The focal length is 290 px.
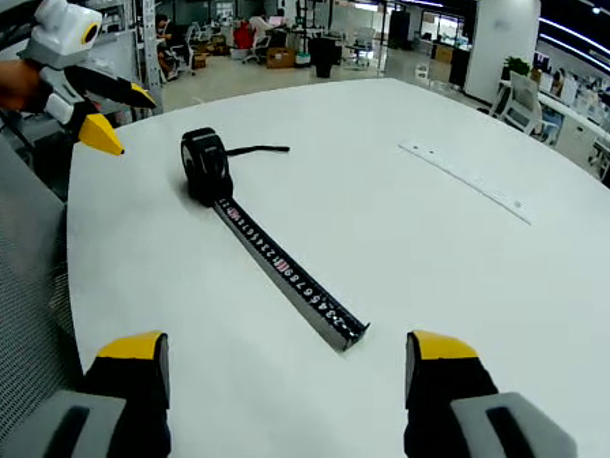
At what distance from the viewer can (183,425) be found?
159 mm

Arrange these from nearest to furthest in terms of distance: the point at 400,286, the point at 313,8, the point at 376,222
the point at 400,286
the point at 376,222
the point at 313,8

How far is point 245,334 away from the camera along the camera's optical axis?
8.89 inches

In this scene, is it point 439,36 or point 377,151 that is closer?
point 377,151

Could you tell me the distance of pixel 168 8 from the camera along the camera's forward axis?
4.22m

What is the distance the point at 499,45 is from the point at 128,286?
5.87 metres

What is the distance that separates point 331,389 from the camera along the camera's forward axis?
195 millimetres

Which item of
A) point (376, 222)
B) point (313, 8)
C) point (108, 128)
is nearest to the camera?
point (108, 128)

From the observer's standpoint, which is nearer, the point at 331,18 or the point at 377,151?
the point at 377,151

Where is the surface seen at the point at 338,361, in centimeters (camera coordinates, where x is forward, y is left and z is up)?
(21.3, -2.7, -10.7)

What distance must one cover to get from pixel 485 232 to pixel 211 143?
1.239 feet

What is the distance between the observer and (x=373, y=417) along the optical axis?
17.7cm

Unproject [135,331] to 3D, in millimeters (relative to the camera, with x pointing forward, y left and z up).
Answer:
(210, 146, -94)

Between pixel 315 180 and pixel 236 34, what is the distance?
5360 mm

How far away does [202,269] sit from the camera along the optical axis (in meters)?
0.27

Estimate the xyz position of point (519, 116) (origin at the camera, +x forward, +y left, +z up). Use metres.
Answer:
(2.029, -2.066, 0.996)

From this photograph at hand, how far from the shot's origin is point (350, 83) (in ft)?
2.94

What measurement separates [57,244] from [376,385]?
0.41 metres

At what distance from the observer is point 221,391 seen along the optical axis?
185mm

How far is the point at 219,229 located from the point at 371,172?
0.25 metres

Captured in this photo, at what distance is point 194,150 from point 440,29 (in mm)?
6620

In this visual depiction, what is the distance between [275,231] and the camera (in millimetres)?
324

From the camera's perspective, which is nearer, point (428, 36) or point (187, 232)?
point (187, 232)
